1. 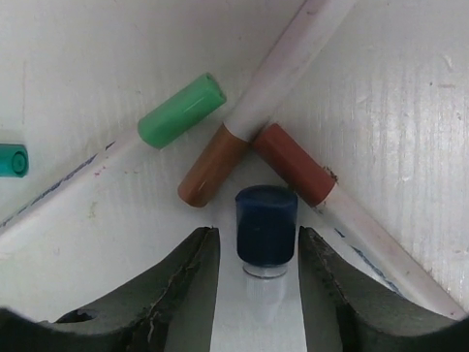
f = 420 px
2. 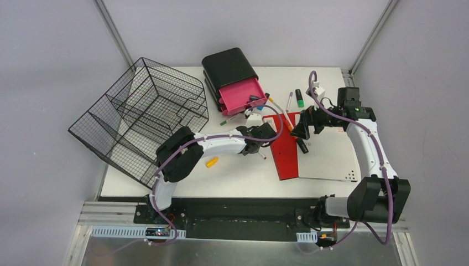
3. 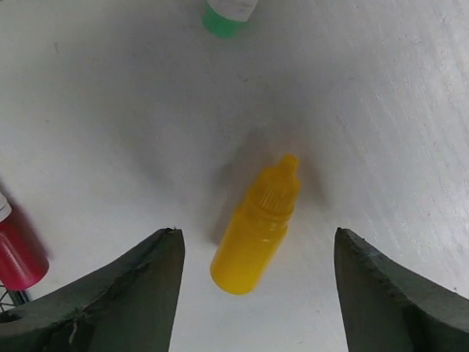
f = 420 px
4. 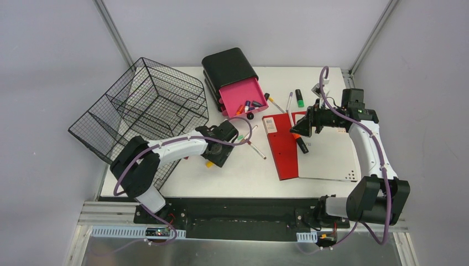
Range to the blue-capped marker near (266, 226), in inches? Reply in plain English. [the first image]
The distance between the lens and the blue-capped marker near (266, 226) is 5.3 inches.
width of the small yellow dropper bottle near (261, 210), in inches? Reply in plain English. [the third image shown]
To fit around the small yellow dropper bottle near (261, 210), the fingers should spread 0.8 inches.
